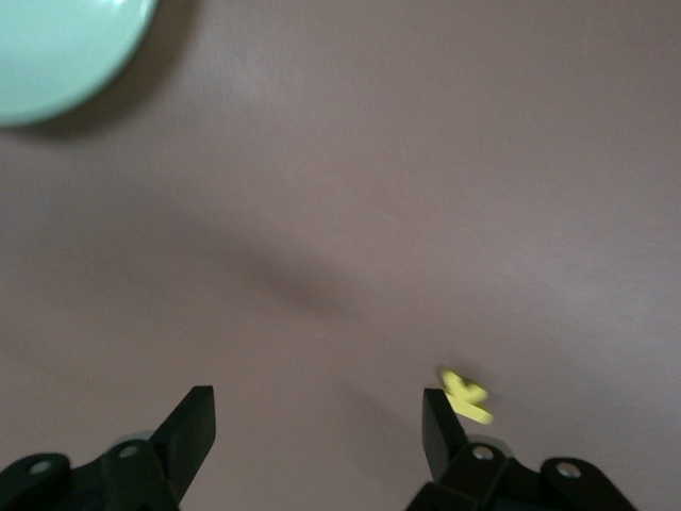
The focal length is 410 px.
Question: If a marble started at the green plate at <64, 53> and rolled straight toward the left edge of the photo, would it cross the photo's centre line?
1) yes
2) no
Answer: 2

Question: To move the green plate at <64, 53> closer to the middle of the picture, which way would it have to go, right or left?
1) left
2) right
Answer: 2

